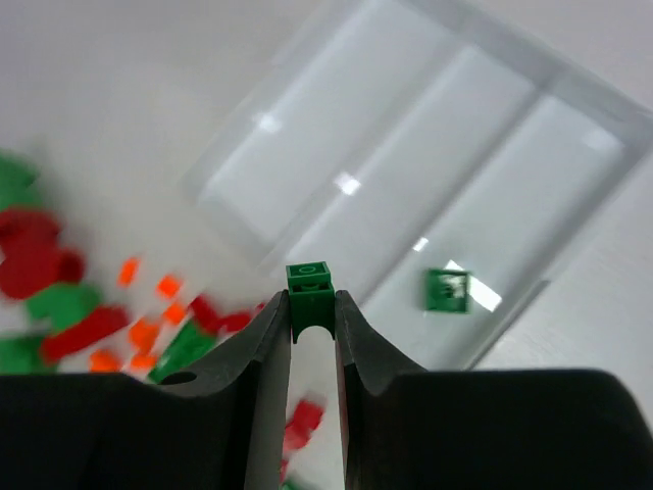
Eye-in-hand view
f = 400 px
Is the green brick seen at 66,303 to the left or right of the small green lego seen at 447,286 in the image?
left

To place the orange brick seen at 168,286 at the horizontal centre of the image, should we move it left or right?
right

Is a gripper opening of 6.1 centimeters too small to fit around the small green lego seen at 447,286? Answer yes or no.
no

